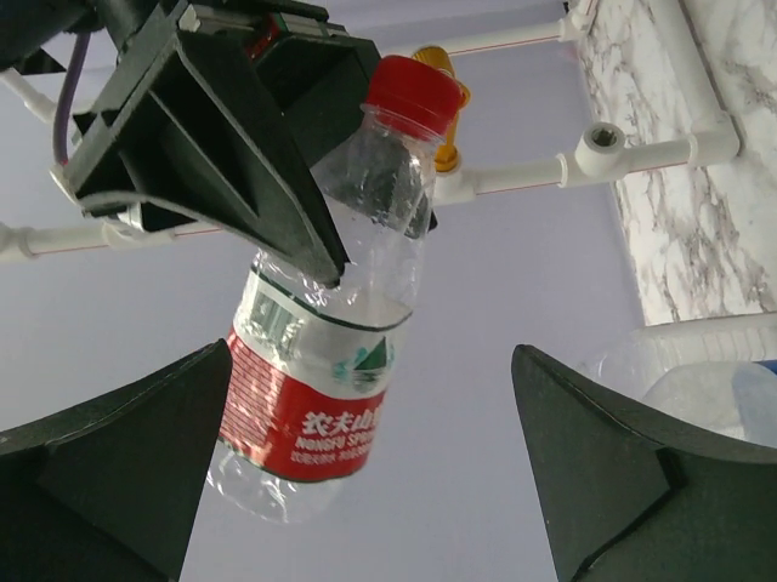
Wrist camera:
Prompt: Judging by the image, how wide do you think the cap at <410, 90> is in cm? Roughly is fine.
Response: ~3 centimetres

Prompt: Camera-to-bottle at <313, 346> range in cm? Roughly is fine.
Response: ~16 centimetres

